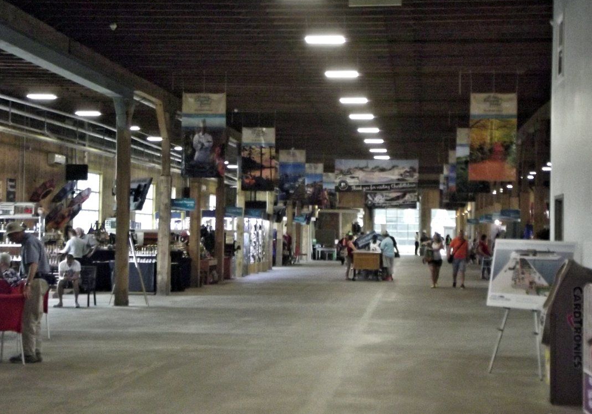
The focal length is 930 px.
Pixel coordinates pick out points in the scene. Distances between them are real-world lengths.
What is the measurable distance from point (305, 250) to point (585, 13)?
138 feet

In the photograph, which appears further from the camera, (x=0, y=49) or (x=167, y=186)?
(x=167, y=186)

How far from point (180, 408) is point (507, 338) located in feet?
23.5

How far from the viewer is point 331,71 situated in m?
19.3

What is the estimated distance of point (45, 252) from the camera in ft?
45.4

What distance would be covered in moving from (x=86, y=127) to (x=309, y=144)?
8768mm

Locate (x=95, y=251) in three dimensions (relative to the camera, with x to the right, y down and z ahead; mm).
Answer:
(-5004, 1106, 23208)

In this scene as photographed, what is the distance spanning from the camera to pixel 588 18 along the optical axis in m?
10.1

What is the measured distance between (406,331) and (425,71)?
6772 millimetres

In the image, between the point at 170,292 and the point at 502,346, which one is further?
the point at 170,292

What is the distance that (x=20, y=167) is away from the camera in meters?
26.9

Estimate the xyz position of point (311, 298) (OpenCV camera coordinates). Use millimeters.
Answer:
(368, 2166, 21977)

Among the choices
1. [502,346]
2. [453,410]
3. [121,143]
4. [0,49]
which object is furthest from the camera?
[121,143]

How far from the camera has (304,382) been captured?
32.3ft

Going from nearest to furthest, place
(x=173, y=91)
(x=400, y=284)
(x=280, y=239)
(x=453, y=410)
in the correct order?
1. (x=453, y=410)
2. (x=173, y=91)
3. (x=400, y=284)
4. (x=280, y=239)

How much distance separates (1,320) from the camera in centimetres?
1090

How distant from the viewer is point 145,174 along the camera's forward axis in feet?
133

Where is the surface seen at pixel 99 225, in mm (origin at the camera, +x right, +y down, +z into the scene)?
(-6000, 575, 28376)

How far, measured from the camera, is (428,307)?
1961cm

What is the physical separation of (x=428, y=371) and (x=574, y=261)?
2.47m

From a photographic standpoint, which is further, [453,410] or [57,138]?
[57,138]

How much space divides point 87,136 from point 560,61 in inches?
820

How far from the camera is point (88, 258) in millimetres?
22817
